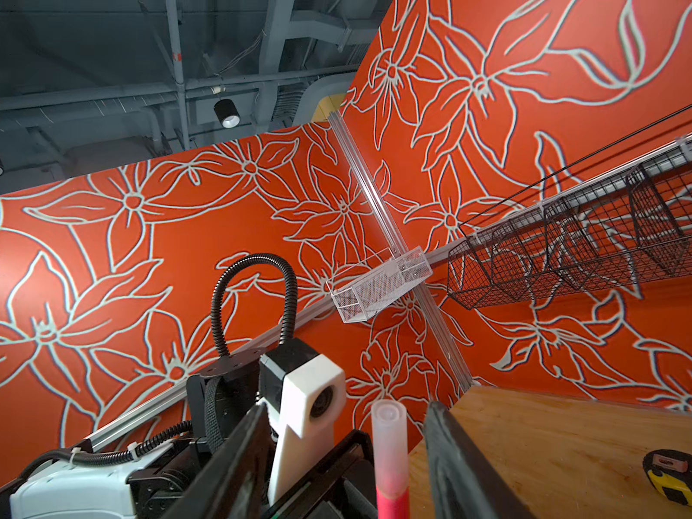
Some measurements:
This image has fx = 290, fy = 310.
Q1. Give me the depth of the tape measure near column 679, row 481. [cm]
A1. 38.6 centimetres.

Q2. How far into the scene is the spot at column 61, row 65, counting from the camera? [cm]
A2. 212.9 centimetres.

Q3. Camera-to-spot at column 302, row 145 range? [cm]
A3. 92.5 centimetres.

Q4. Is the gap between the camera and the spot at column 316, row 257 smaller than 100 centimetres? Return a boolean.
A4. True

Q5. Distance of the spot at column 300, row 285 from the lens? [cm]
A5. 81.5 centimetres.

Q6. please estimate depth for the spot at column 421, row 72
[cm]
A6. 67.4 centimetres.

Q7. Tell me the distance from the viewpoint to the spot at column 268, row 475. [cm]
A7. 19.1 centimetres.

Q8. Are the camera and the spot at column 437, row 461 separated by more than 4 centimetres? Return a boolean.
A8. True

